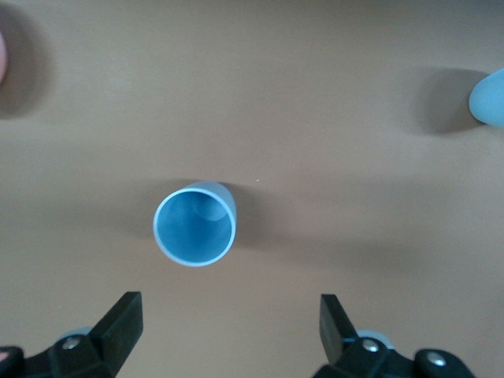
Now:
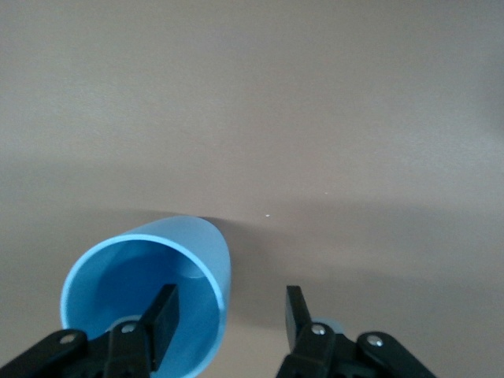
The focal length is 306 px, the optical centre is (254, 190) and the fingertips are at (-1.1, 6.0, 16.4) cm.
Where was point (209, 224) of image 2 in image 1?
[222, 186]
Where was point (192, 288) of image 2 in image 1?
[213, 225]
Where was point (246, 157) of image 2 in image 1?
[244, 144]
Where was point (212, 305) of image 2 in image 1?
[226, 231]
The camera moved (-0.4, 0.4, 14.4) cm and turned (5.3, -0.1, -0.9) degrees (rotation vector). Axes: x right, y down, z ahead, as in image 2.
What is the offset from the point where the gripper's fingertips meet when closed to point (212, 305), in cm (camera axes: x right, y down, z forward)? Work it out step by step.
In image 1: (226, 231)
Lens distortion: small
With the camera's turn undone = (226, 231) rotated by (-5.3, 0.1, 0.9) degrees = (225, 260)
Disparity in y = 260 - 305 = -45 px
Pixels from centre = 260 - 190 = 70 px
Depth = (focal length * move down - pixels from centre * move ahead) / disparity = (306 * 0.4 - 70 * 14.4) / (-45) = (122.4 - 1008) / (-45) = -885.6 / (-45) = 19.7 cm
Right of the camera = (x - centre x) * depth / focal length = (212 - 254) * 19.7 / 306 = -2.7 cm
Down from the camera = (y - centre y) * depth / focal length = (305 - 190) * 19.7 / 306 = 7.4 cm
From the fingertips = (right, down, depth) - fingertips = (-2.7, 7.4, 19.7) - (-1.1, 6.0, 16.4) = (-1.6, 1.4, 3.3) cm
If I closed now, would that point be between the fingertips? no
